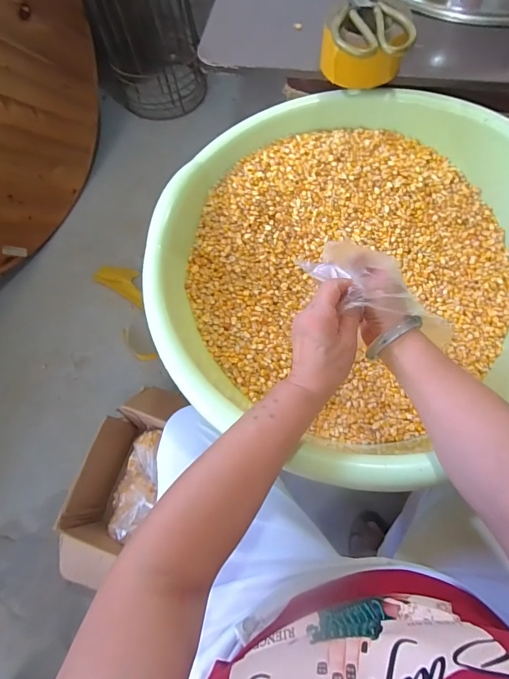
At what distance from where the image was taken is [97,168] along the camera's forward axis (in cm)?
139.7

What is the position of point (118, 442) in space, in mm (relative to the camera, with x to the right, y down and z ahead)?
(-315, 238, 915)

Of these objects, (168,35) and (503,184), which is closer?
(503,184)

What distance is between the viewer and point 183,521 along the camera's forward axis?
0.29 meters

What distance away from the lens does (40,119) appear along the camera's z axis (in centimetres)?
115.8

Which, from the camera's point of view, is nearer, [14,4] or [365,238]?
[365,238]

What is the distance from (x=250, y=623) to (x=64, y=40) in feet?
5.06

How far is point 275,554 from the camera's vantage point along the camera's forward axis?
435 mm

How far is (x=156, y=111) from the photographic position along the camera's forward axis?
1.47 m

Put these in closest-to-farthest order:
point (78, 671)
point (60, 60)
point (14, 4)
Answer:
point (78, 671) → point (14, 4) → point (60, 60)

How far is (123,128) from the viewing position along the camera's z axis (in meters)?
1.48

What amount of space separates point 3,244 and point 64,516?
0.82 metres

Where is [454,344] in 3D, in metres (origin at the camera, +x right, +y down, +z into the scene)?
(0.318, 0.006, 0.570)

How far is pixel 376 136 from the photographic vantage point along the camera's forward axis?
0.59 m

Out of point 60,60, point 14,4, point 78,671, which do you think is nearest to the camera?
point 78,671

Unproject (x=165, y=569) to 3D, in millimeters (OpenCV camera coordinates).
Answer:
(-61, 160, 272)

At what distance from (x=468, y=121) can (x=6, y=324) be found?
1.28 meters

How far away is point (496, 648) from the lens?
8.01 inches

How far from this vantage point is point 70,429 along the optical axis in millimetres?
1061

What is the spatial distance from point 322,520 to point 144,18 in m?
1.61

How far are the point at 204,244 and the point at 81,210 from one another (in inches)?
37.22

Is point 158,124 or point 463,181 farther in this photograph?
point 158,124

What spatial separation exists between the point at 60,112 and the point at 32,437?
3.260 ft
